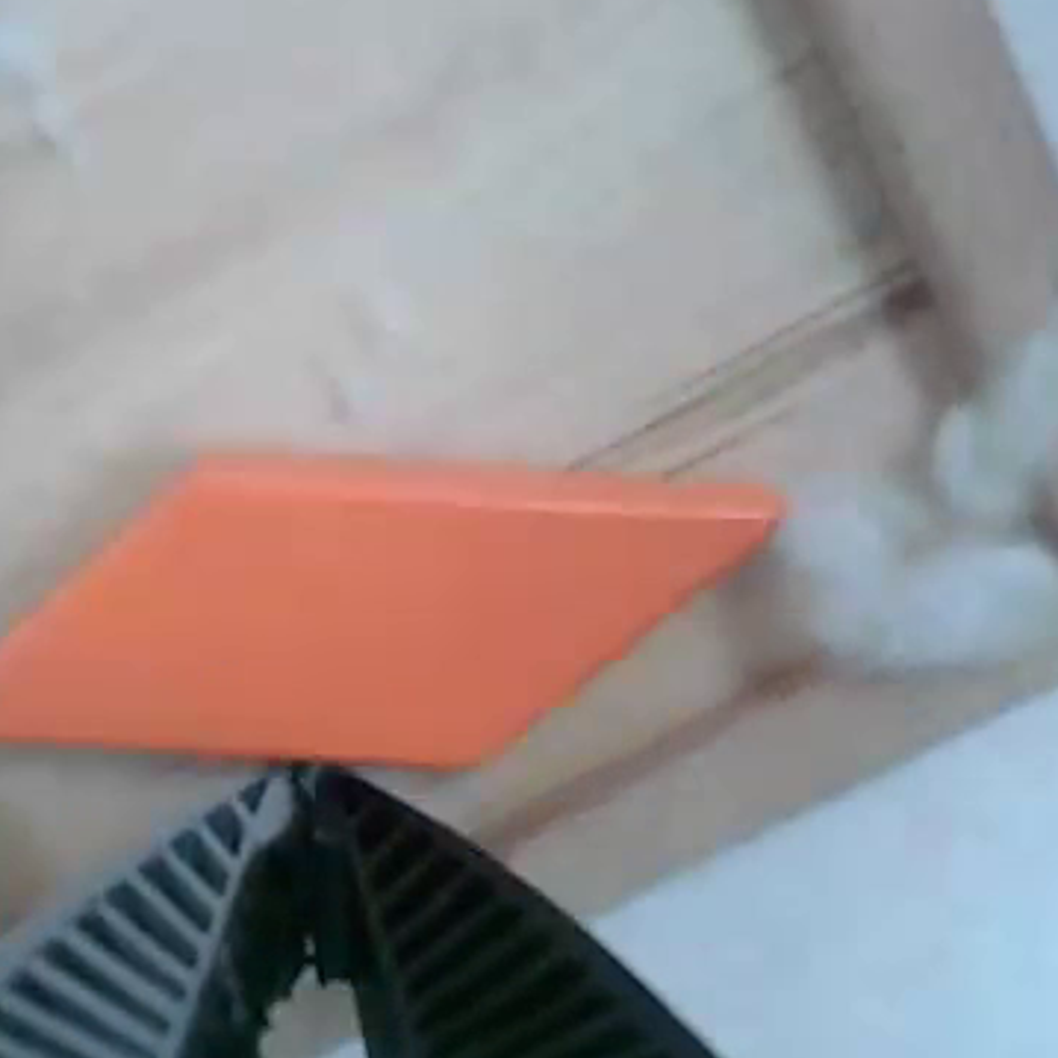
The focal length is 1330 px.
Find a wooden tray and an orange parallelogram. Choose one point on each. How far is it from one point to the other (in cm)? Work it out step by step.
Wooden tray: pixel (638, 166), depth ~ 11.8 cm
Orange parallelogram: pixel (290, 608), depth ~ 12.4 cm
Difference across the image ~ 5.0 cm
Depth difference = 12.4 - 11.8 = 0.6 cm
Total distance = sqrt(difference across the image**2 + depth difference**2) = sqrt(5.0**2 + 0.6**2) = 5.0 cm
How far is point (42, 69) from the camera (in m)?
0.117
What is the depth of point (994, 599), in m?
0.127
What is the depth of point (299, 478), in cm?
12.1
